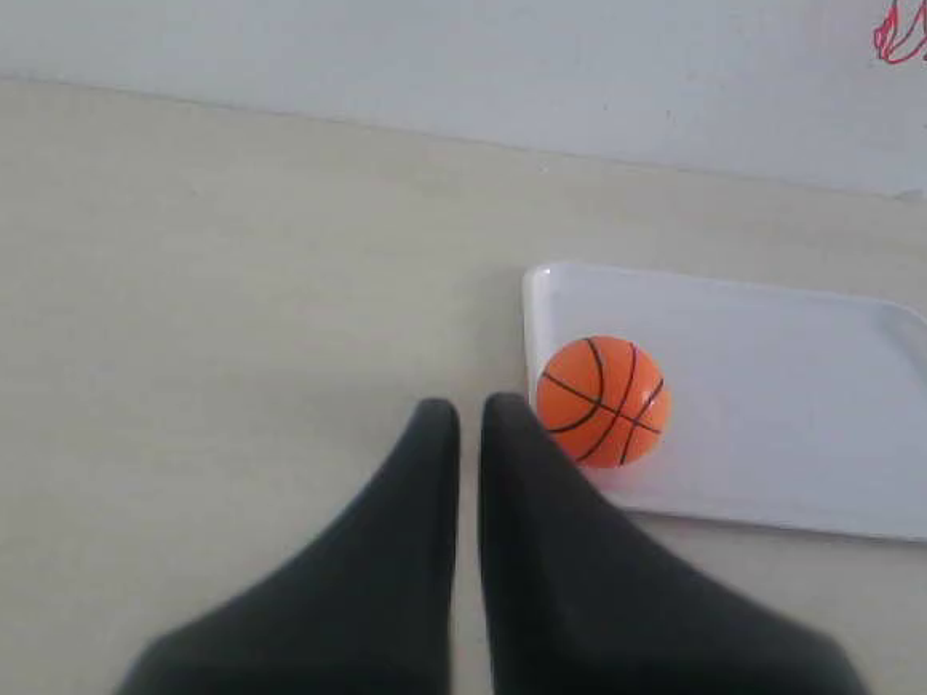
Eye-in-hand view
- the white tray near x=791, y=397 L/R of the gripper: Right
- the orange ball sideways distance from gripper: 5.5 centimeters right
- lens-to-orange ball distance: 34.1 centimeters
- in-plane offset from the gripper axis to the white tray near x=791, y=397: 17.7 centimeters right and 14.4 centimeters down
